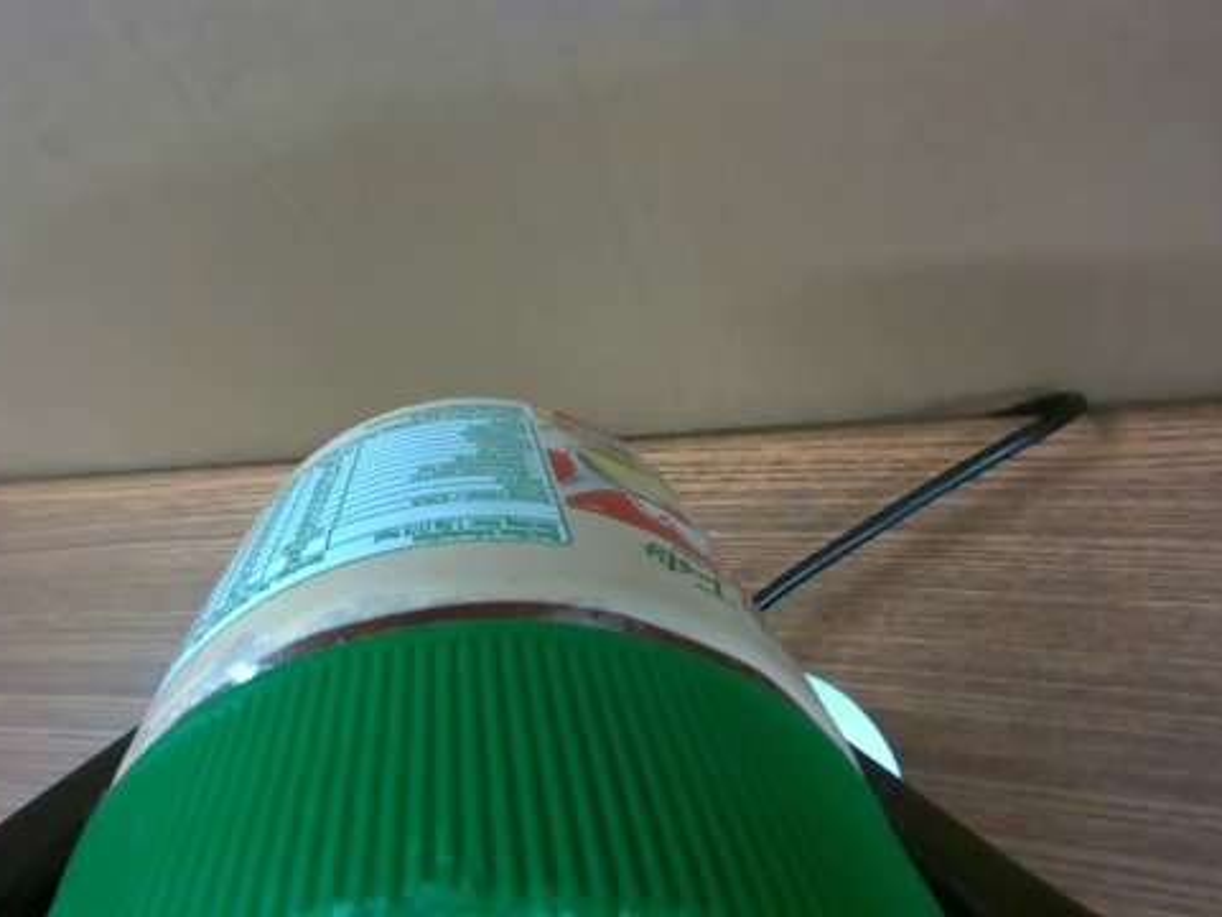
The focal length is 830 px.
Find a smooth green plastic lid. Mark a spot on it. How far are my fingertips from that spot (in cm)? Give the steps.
Where the fingertips would meet: at (487, 759), depth: about 9.5 cm
Smooth green plastic lid: at (472, 765), depth: about 5.7 cm
Ahead = object depth - fingertip depth = 5.7 - 9.5 = -3.8 cm
Right of the fingertips: about -0.1 cm
Down from the fingertips: about -1.3 cm
Straight-line distance = sqrt(ahead^2 + right^2 + down^2) = sqrt((-3.8)^2 + (-0.1)^2 + (-1.3)^2) = 4.0 cm
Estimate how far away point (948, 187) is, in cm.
17.0
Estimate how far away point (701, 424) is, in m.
0.28
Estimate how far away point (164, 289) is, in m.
0.25
